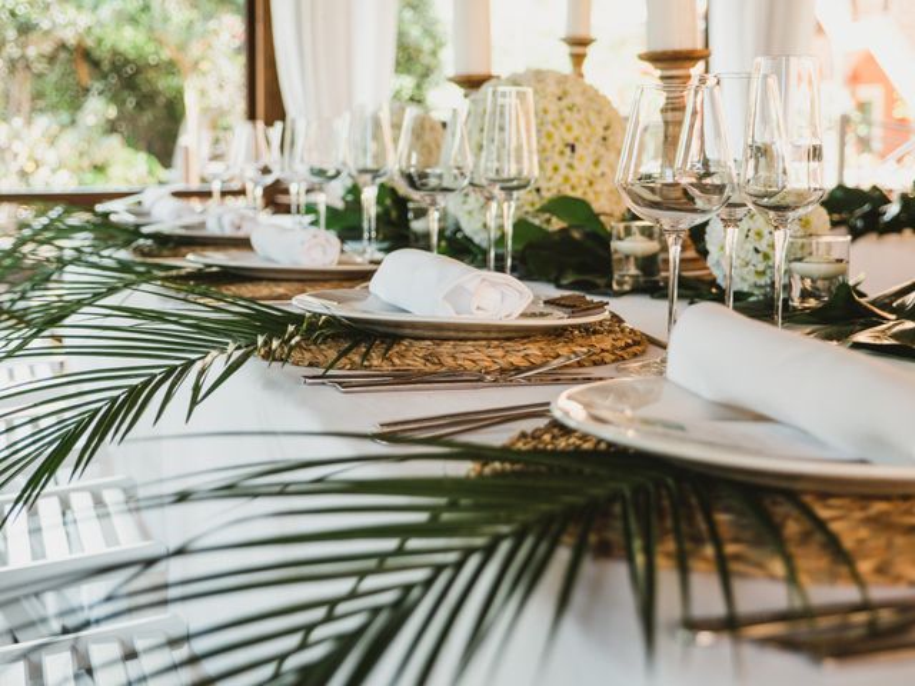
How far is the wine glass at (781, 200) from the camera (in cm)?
101.9
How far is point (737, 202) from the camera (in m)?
1.011
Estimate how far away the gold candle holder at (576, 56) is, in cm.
244.3
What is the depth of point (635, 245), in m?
1.565
